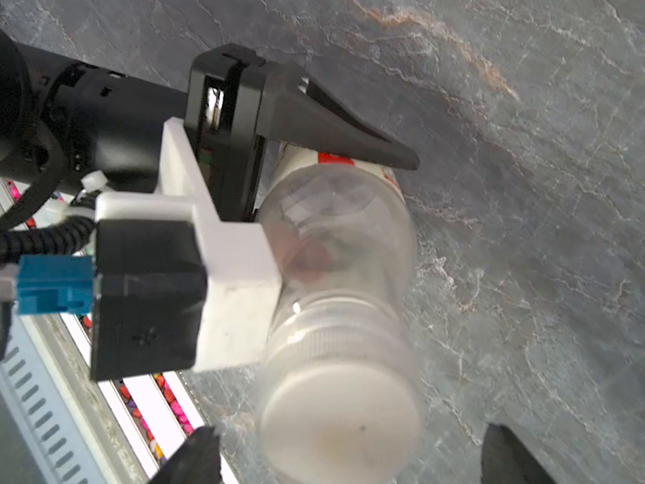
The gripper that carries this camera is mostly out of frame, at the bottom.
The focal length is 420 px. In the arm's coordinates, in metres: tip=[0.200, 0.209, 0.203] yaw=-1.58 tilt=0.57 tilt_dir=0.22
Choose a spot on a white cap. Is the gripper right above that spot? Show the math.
White cap: pixel (349, 352)
Going straight down, the gripper lands at: (349, 451)
Gap right in the picture: about 0.001 m
Gap up in the picture: about 0.022 m
Picture right, in the arm's axes = (cos(yaw), sin(yaw)) = (cos(-1.58), sin(-1.58)) = (-0.009, -1.000)
Picture up, in the arm's axes = (-sin(yaw), cos(yaw)) = (1.000, -0.009)
Move = gap right * picture right + gap up * picture up = 0.001 * (-0.009, -1.000) + 0.022 * (1.000, -0.009) = (0.022, -0.001) m
Goal = tip + move = (0.200, 0.209) + (0.022, -0.001) = (0.222, 0.208) m
Distance to move = sqrt(0.022^2 + (-0.001)^2) = 0.022 m
Lined up (within 0.02 m)? 0.022 >= 0.02, so no
